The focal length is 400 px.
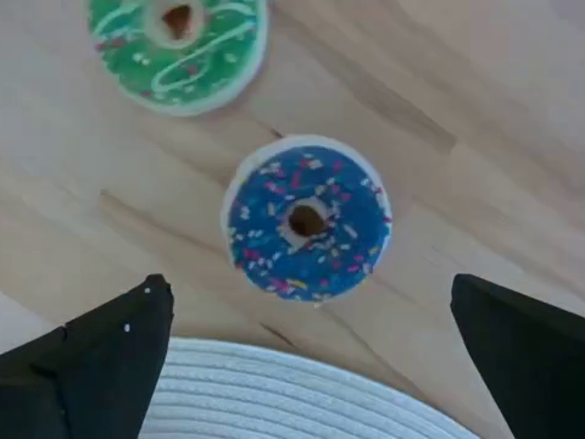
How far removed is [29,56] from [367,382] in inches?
6.03

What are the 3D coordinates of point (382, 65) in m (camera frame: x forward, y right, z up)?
(0.118, 0.026, 0.046)

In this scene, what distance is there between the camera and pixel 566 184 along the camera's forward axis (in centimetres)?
12.4

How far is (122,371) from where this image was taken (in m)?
0.08

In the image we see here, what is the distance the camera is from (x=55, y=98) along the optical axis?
12.3 centimetres

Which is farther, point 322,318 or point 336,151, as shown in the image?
point 322,318

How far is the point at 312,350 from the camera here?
137mm

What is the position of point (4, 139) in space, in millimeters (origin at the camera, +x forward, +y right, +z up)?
(126, -95, 26)

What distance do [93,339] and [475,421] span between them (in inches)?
5.22

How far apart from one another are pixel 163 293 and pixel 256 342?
0.166 feet

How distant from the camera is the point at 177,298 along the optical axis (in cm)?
13.5

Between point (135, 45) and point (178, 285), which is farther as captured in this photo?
point (178, 285)

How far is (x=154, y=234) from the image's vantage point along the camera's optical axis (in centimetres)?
13.1

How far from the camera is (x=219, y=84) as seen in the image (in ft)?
0.34

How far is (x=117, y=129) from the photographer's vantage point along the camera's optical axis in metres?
0.12

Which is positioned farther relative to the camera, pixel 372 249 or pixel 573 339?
pixel 372 249

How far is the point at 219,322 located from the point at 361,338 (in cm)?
4.9

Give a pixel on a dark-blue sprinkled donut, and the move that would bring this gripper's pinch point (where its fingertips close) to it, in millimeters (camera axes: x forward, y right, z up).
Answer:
(305, 226), offset (4, -2, 17)
